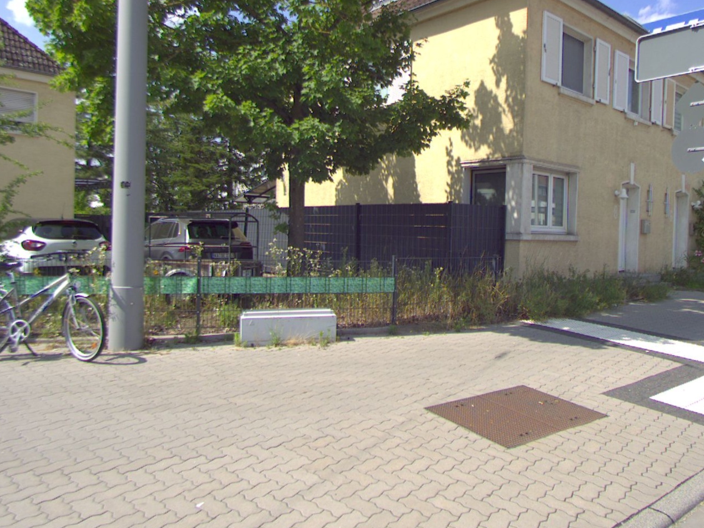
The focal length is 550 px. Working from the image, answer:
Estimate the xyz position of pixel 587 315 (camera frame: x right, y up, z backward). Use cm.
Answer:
(383, -81, -883)

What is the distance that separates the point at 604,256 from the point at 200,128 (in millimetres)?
9207

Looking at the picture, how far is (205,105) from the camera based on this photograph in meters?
7.56

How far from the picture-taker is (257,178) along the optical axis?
9.55 metres

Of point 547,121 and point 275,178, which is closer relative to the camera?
point 275,178

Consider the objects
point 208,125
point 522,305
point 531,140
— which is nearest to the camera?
point 522,305

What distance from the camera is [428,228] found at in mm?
10032

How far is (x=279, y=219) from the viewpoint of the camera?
9.37m

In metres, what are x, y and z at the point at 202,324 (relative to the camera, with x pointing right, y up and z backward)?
(-1.80, -0.70, -6.78)

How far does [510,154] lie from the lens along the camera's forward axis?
34.2 feet

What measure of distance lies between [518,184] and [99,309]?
7.65m

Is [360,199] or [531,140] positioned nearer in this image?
[531,140]

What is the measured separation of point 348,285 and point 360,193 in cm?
699

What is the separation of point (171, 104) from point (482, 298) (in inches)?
233

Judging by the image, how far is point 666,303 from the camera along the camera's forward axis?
10.2m

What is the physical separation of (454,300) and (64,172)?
47.1 metres

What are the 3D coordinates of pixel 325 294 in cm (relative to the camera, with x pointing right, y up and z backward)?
(-38, -42, -800)

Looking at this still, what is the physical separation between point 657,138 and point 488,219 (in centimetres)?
702

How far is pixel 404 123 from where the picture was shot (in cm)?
817

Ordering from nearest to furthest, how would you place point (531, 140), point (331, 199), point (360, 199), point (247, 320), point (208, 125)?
point (247, 320) → point (208, 125) → point (531, 140) → point (360, 199) → point (331, 199)

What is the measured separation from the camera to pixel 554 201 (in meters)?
11.5

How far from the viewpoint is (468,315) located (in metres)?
7.89
